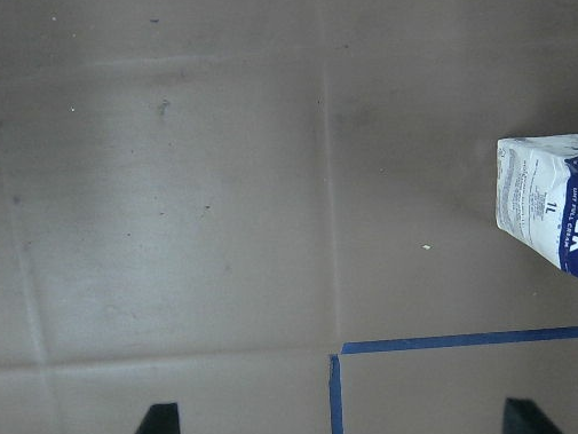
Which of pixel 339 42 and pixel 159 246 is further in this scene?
pixel 159 246

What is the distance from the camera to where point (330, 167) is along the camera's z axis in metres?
0.41

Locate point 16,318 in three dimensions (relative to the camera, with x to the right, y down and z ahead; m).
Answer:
(-0.223, 0.083, 0.438)

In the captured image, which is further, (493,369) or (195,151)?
(493,369)

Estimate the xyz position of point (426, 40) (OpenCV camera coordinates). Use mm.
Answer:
(101, -130, 386)

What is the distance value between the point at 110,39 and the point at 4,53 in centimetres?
7.9

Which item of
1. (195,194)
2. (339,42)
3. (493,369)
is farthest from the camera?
(493,369)

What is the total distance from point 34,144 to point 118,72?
0.280 feet

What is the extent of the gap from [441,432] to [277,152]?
0.920 ft

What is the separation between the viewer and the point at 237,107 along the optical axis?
1.309 ft

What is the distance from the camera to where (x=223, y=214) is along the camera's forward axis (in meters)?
0.42

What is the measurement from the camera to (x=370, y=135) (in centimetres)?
40.2

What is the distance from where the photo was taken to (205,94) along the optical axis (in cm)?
39.7

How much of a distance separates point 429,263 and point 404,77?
14.8cm

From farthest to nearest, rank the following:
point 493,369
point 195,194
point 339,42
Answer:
point 493,369
point 195,194
point 339,42

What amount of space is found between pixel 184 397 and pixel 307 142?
240 millimetres

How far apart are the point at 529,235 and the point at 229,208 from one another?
0.22 metres

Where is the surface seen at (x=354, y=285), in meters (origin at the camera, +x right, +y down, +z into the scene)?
(0.053, 0.056, 0.429)

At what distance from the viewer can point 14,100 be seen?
1.311ft

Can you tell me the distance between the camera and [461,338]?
438 mm

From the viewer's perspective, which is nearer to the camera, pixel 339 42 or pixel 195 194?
pixel 339 42

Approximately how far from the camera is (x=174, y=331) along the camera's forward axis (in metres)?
0.44

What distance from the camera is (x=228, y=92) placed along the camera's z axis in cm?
39.7
